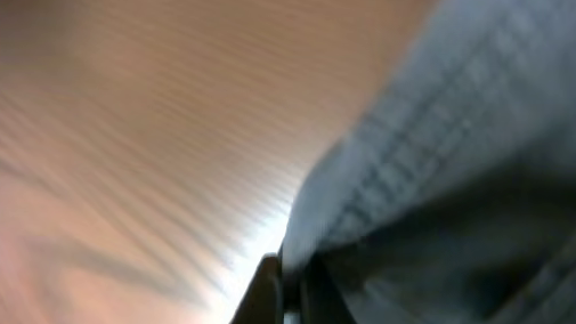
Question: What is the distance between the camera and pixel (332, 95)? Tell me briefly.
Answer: Around 0.136 meters.

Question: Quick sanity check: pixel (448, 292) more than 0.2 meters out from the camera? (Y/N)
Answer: N

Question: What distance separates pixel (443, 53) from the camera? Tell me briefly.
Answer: I'd estimate 0.119 meters.

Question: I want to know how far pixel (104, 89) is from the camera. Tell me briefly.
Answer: That's 0.183 meters.

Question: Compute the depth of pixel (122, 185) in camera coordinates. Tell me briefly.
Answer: I'd estimate 0.178 meters.

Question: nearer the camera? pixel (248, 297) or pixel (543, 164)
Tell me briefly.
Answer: Pixel (248, 297), I think.

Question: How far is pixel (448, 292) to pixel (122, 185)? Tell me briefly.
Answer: Best guess: 0.147 meters.

